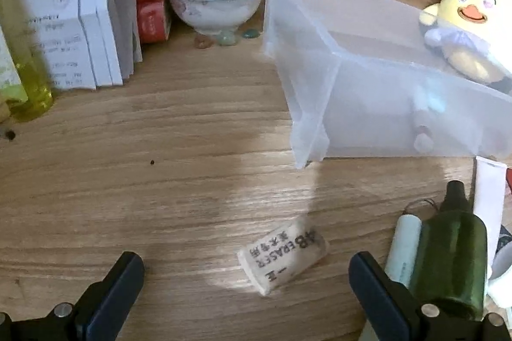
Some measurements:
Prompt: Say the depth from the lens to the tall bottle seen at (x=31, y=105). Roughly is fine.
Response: 0.17 metres

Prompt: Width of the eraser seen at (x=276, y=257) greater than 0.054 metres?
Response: no

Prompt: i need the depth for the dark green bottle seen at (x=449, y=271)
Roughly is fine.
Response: 0.08 metres

